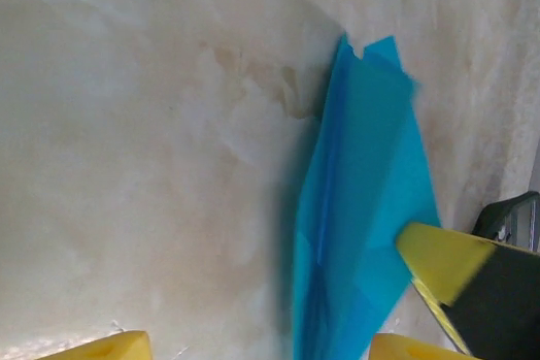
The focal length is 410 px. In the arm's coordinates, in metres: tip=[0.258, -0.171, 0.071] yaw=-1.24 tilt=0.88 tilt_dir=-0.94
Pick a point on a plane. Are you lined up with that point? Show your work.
Plane: pixel (356, 242)
Where the gripper would land if lowered vertically: (124, 282)
Error right in the image ≈ 0.097 m
Error up in the image ≈ -0.003 m
Image right, in the arm's axes = (cos(yaw), sin(yaw)) = (cos(-1.24), sin(-1.24)) = (0.325, -0.946)
Image up, in the arm's axes = (-sin(yaw), cos(yaw)) = (0.946, 0.325)
Move = error right · image right + error up · image up = 0.097 · (0.325, -0.946) + (-0.003) · (0.946, 0.325) = (0.029, -0.093) m
Goal = tip + move = (0.258, -0.171) + (0.029, -0.093) = (0.287, -0.264) m
Distance to move = √(0.029² + (-0.093)²) = 0.097 m
Lined up (within 0.02 m)? 0.097 ≥ 0.02, so no
